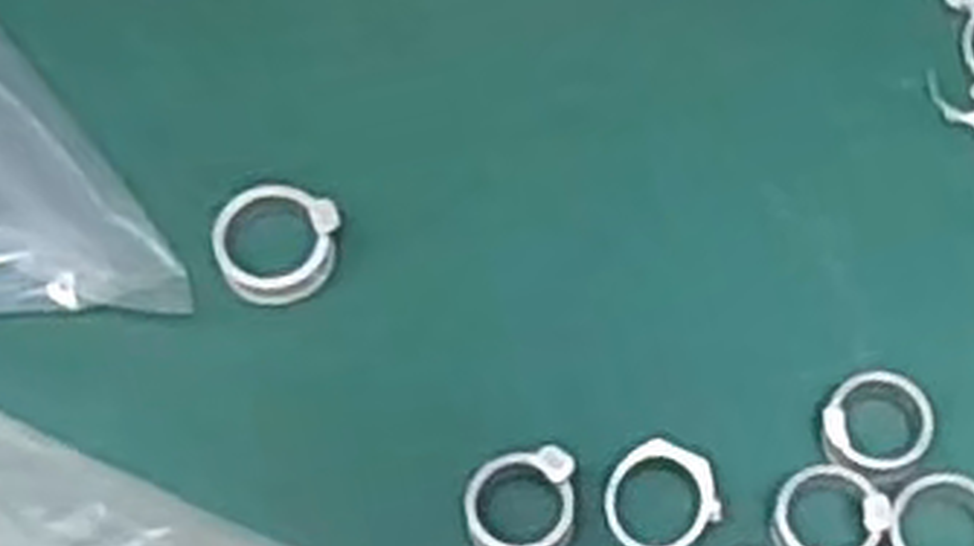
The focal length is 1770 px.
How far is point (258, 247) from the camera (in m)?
0.377
